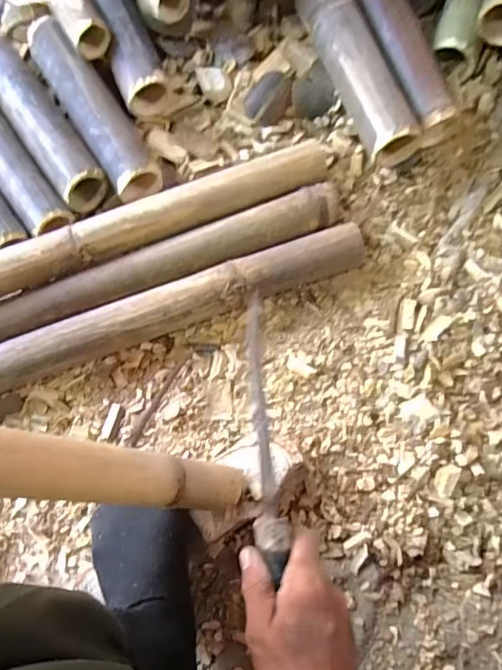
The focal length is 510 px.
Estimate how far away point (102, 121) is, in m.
0.608
